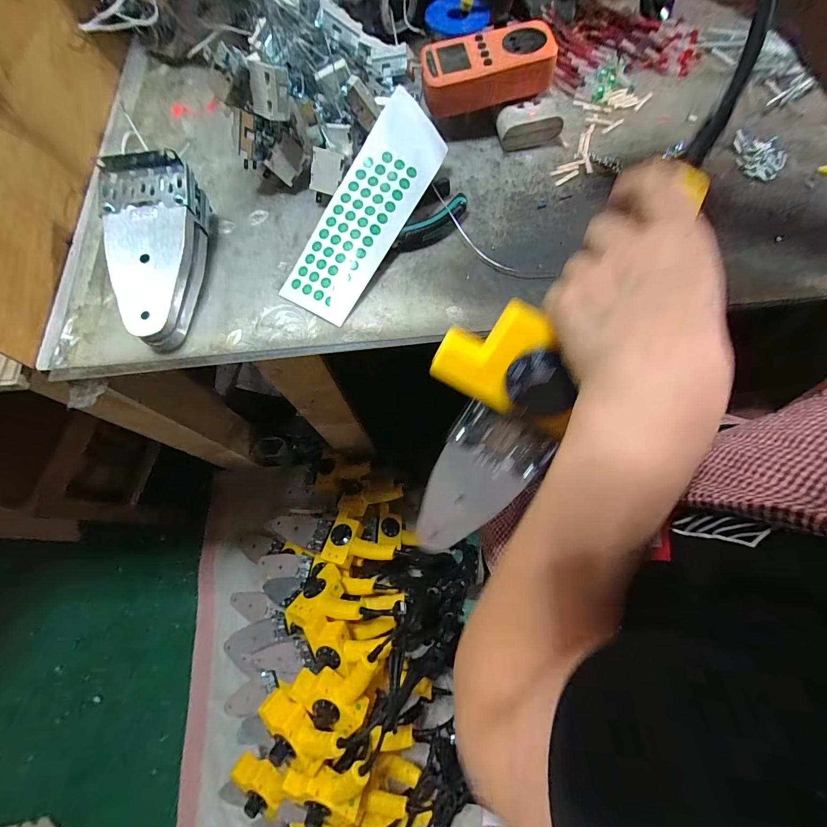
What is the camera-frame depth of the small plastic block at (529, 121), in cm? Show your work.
Opposite edges: (496, 134), (562, 118)
Real size parallel to the image plane ≈ 7.1 cm
Size in the image = √((562 - 496)² + (134 - 118)²) = 68 px
Focal length ≈ 370 px
Distance from the camera = focal length × real size / size in the image = 370 × 7.1 / 68 = 38.6 cm
